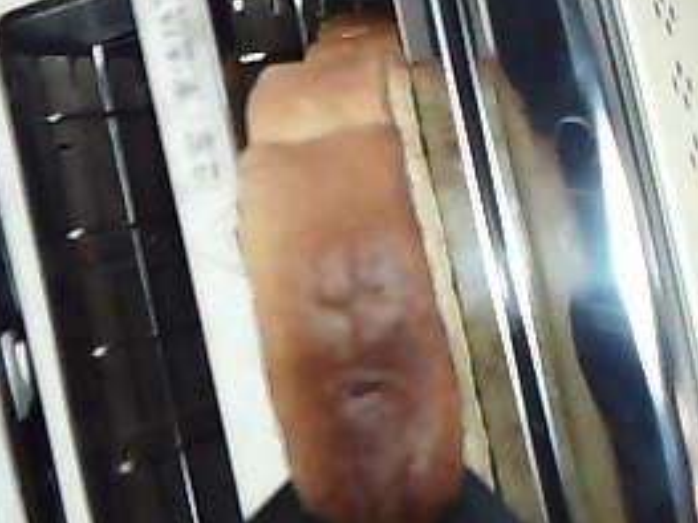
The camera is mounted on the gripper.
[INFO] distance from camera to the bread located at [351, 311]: 10.7 cm
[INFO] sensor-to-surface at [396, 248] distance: 10.9 cm
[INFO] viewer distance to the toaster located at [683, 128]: 20.5 cm
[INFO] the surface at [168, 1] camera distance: 22.2 cm
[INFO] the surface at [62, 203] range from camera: 25.7 cm
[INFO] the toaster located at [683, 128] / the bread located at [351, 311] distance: 11.7 cm
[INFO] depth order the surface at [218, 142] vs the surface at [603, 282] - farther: the surface at [218, 142]
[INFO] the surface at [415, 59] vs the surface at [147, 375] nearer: the surface at [415, 59]
